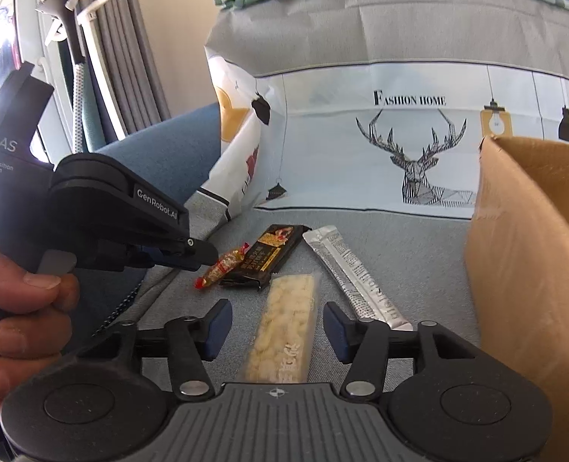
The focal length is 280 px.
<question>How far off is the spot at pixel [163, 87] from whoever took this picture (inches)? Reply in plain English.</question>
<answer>The z-distance from the camera to the spot at pixel [163, 87] is 32.0 in.</answer>
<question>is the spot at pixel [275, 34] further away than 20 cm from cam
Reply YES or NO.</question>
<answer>YES</answer>
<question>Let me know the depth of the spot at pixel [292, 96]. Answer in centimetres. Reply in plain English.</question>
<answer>The depth of the spot at pixel [292, 96] is 48.7 cm.</answer>
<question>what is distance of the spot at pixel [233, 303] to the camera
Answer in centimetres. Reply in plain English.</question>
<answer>The z-distance from the camera to the spot at pixel [233, 303] is 26.5 cm.</answer>
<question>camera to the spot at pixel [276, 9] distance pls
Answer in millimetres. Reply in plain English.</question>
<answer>The spot at pixel [276, 9] has a depth from the camera of 422 mm.</answer>
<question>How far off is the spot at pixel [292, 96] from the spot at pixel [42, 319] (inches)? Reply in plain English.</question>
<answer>The distance separating the spot at pixel [42, 319] and the spot at pixel [292, 96] is roughly 20.2 in.</answer>
